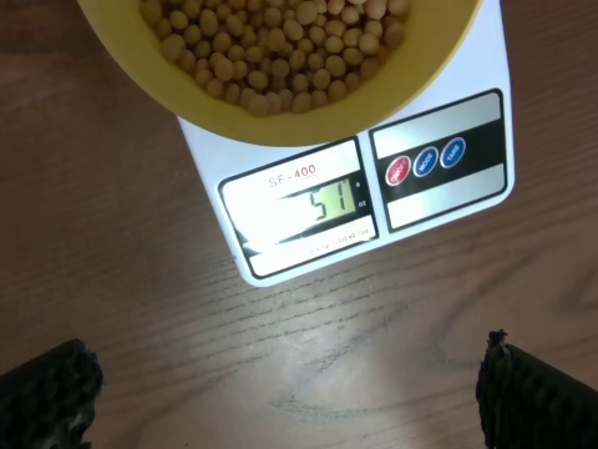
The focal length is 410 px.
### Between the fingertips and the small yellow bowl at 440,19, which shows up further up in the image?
the small yellow bowl at 440,19

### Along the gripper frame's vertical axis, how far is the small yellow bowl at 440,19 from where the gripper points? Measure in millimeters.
75 up

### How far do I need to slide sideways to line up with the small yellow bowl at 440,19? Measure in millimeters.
48 right

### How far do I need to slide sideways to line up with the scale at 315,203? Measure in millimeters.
12 right

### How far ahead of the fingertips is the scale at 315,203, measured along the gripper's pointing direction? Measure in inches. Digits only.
4.3

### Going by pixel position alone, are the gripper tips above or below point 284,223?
below

